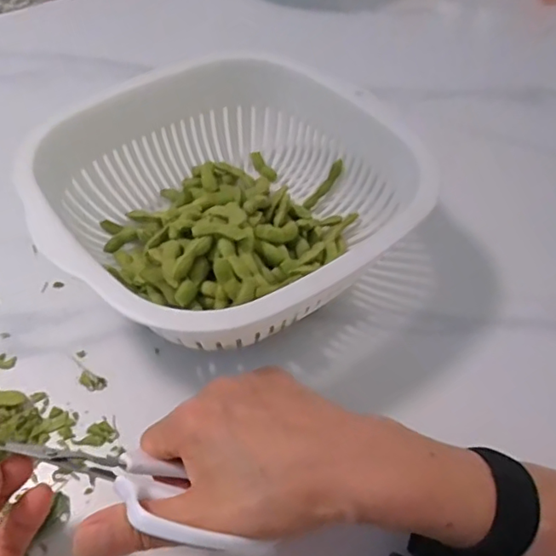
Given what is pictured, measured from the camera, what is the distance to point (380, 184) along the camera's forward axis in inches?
16.88

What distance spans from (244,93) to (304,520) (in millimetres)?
355

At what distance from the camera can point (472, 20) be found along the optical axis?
29.31 inches

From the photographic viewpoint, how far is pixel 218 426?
0.863 ft

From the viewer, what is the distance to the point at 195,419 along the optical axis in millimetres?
267

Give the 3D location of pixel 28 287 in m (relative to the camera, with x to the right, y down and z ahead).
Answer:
(-0.183, 0.007, 0.417)

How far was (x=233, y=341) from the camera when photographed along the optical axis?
335 millimetres

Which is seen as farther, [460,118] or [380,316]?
[460,118]

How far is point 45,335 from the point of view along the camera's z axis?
0.389m

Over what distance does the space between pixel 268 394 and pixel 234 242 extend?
121 millimetres

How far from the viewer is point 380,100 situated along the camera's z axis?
2.245ft

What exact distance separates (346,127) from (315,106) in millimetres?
34

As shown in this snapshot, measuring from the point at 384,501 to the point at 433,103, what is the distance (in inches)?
20.37

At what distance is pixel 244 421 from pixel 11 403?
0.575ft

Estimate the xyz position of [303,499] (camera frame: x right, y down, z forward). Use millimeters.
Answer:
(11, 96, 243)

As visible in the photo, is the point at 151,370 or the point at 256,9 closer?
the point at 151,370

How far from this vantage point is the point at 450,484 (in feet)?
0.800

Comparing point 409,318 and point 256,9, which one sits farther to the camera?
point 256,9

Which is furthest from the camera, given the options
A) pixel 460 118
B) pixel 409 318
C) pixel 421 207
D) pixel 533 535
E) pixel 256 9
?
pixel 256 9

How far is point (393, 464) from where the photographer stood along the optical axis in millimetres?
246

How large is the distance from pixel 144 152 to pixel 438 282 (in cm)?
25.5

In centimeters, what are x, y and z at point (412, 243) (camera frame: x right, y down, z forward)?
(10.8, -2.8, 45.1)

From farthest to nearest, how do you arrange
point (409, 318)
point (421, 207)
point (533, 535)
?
1. point (409, 318)
2. point (421, 207)
3. point (533, 535)
